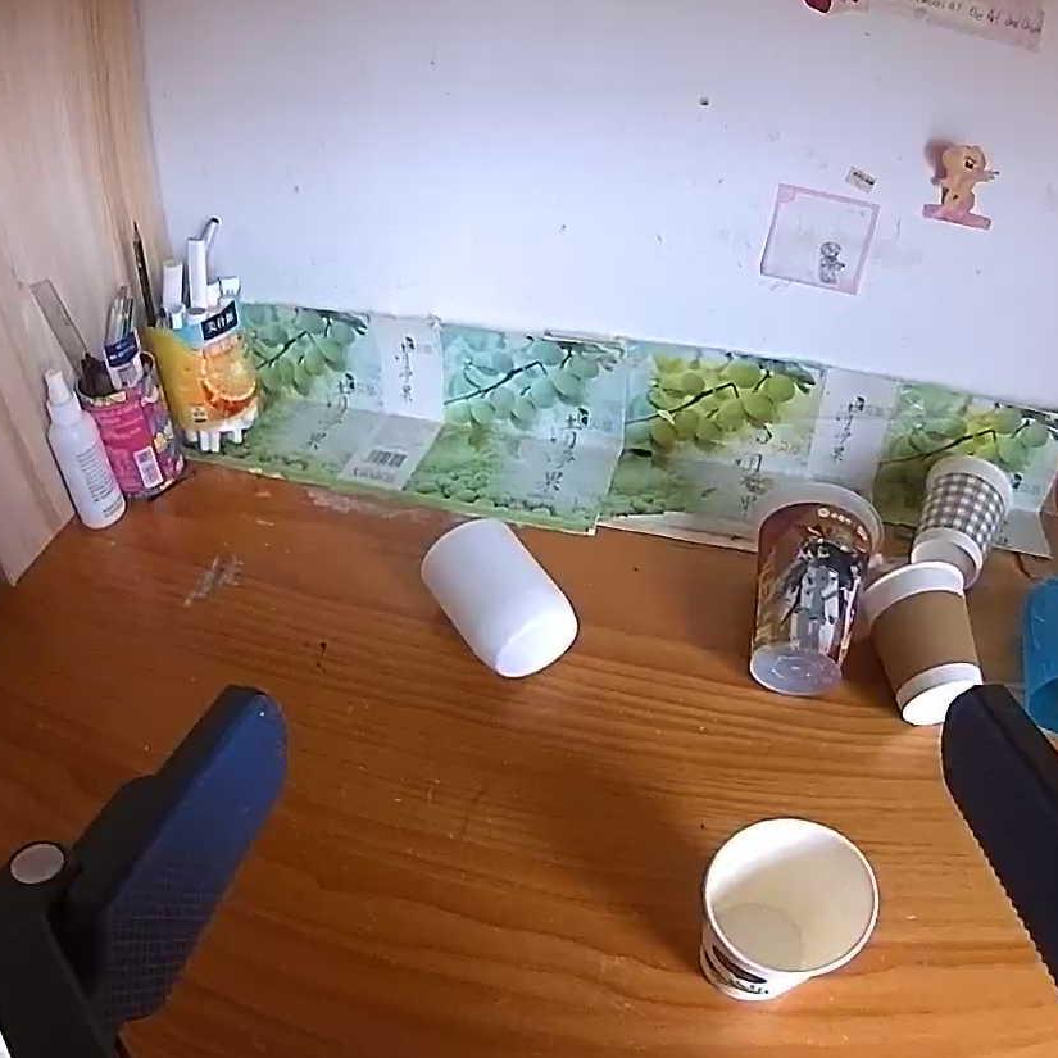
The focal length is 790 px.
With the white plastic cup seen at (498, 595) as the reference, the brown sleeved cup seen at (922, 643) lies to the right in the picture.
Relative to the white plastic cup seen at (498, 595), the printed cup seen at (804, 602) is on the right in the image.
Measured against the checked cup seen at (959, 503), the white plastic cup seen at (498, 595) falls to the left in the image.
